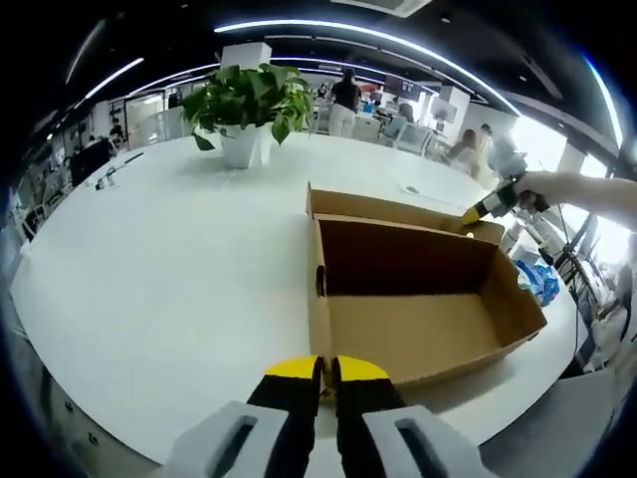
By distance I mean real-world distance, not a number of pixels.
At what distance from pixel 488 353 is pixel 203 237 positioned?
1.513 feet

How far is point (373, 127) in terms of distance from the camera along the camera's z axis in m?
2.517

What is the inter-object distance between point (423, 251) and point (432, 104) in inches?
148.28

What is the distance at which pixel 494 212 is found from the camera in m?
0.269

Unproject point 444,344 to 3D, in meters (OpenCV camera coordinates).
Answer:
(0.143, 0.104, 0.216)

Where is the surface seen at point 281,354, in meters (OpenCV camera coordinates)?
(-0.048, 0.094, 0.192)

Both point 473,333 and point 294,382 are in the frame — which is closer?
point 294,382

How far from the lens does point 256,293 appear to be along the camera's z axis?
239 mm

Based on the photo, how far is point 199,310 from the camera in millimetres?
205

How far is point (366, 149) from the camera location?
825 mm

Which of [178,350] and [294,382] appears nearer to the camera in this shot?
[294,382]

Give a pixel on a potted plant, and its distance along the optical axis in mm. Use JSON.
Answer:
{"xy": [244, 110], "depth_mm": 340}

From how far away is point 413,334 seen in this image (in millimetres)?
225

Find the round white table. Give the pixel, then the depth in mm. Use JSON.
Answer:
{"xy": [159, 269], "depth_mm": 230}

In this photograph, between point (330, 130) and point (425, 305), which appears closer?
point (425, 305)

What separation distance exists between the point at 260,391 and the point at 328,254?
0.558 feet

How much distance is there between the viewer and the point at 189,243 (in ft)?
0.906

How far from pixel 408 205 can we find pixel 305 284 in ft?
0.834

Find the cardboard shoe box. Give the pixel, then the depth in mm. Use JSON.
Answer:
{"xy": [418, 299], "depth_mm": 265}

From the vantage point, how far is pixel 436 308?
0.258 meters
